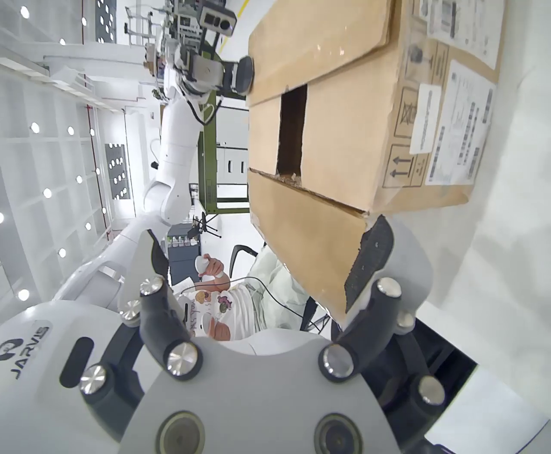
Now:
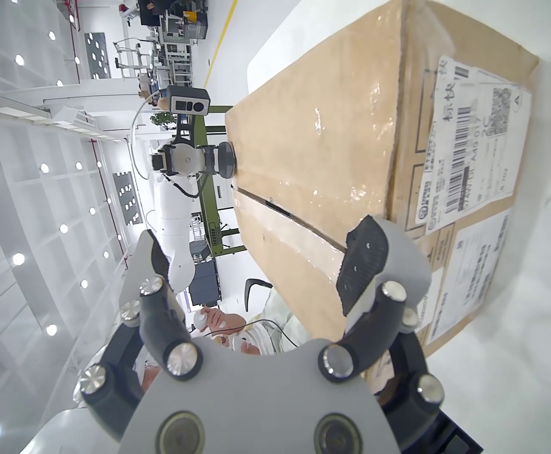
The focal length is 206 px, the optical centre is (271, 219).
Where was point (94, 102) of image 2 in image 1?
[96, 66]
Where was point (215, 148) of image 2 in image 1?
[235, 64]
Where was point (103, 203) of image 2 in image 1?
[91, 173]
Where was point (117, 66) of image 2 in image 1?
[125, 31]
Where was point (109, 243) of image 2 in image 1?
[93, 215]
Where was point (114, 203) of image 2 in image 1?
[103, 175]
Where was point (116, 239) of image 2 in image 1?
[100, 212]
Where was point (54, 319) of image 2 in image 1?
[27, 284]
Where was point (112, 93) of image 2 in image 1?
[116, 59]
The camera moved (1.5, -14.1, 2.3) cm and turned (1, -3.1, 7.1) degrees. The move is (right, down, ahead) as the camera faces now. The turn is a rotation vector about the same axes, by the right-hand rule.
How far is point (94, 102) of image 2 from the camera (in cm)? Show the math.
In image 1: (96, 66)
Lens distortion: too large to triangulate
Depth by eye ≈ 490.1 cm
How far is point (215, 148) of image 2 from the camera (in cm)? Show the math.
In image 1: (235, 64)
Lens distortion: too large to triangulate
Depth by eye ≈ 34.1 cm
